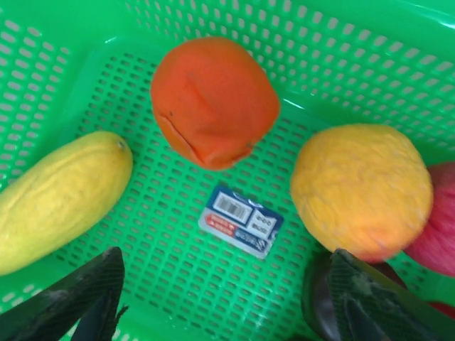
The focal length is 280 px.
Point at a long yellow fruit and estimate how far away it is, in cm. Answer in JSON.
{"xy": [57, 199], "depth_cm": 16.2}
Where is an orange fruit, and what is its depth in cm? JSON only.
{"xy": [213, 99], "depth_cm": 13.9}
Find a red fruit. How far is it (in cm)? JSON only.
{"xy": [437, 231], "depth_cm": 14.1}
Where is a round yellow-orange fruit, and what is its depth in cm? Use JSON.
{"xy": [362, 188], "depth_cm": 12.9}
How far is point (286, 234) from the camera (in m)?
0.200
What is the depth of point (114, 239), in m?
0.212
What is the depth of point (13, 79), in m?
0.173
